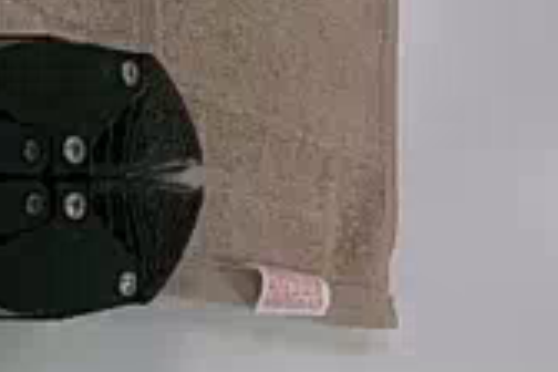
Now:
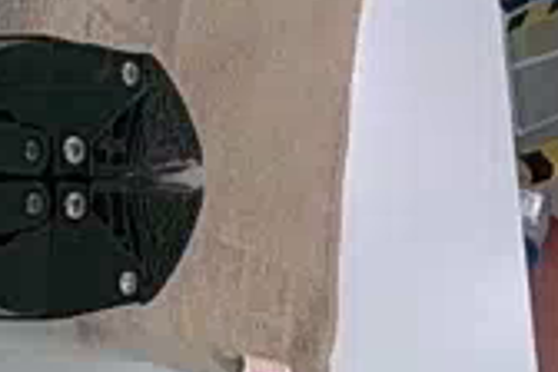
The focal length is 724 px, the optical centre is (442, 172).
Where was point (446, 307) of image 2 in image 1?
[509, 227]
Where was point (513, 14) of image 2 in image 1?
out of view
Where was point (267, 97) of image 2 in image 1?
out of view
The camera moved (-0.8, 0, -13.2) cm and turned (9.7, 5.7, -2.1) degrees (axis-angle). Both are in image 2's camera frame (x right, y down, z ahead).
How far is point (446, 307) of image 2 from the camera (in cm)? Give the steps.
Match in image 1: (509, 227)
Lens distortion: small
With the camera's turn undone = (509, 227) rotated by (-9.7, -5.7, 2.1) degrees = (433, 354)
Disparity in y = 354 - 307 = 47 px
Pixels from centre = 354 - 172 = 182 px
Depth = (focal length * move down - pixels from centre * move ahead) / disparity = (724 * 0 - 182 * (-13.2)) / 47 = (0 - (-2402.4)) / 47 = 2402.4 / 47 = 51.1 cm
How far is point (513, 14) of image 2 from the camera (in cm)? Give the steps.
Match in image 1: out of view, so can't triangulate
Depth ~ 286.5 cm
